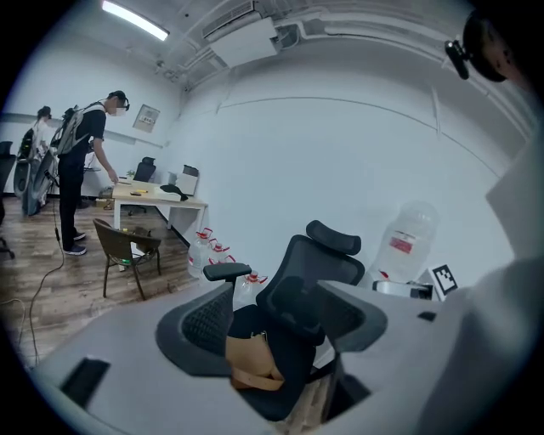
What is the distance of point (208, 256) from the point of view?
1059 mm

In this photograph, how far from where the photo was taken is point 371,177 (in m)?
0.756

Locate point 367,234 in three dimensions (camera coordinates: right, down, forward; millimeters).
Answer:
(644, 111, 769)

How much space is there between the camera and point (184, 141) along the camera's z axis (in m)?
1.872

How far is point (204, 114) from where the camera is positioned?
1.653 metres

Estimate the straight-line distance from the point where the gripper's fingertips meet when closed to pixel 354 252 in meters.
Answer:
0.727

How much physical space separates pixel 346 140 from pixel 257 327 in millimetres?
1367

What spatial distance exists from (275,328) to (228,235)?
0.954m

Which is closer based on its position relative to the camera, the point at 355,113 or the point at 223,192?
the point at 355,113

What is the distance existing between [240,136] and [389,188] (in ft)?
4.899

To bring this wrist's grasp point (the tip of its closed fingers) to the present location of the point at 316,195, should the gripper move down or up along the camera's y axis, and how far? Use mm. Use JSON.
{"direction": "up", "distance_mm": 220}

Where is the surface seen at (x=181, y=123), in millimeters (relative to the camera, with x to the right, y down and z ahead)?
(-2035, -2071, 2047)

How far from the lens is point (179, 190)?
1.140 meters

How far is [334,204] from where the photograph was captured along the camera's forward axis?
2.857ft

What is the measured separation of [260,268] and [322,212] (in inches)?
28.18

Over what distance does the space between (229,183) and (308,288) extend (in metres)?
1.206

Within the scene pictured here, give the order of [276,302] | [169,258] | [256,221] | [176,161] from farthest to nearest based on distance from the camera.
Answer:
[176,161] > [169,258] > [256,221] > [276,302]

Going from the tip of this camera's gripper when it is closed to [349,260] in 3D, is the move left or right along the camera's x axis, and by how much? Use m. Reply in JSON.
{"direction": "right", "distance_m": 0.481}

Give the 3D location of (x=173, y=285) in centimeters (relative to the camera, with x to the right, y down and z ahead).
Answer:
(-99.4, 66.3, 98.4)

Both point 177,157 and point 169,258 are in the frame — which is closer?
point 169,258

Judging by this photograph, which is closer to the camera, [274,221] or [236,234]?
[274,221]

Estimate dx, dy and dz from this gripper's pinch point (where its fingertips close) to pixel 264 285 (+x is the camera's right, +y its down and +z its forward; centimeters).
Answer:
(-8.2, 45.1, 78.5)

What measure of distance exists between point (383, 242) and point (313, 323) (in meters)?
0.687

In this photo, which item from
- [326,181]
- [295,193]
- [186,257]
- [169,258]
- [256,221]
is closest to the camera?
[326,181]

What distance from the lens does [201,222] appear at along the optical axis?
58.72 inches

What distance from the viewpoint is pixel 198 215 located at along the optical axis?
145.3cm

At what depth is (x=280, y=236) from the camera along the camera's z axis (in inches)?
40.80
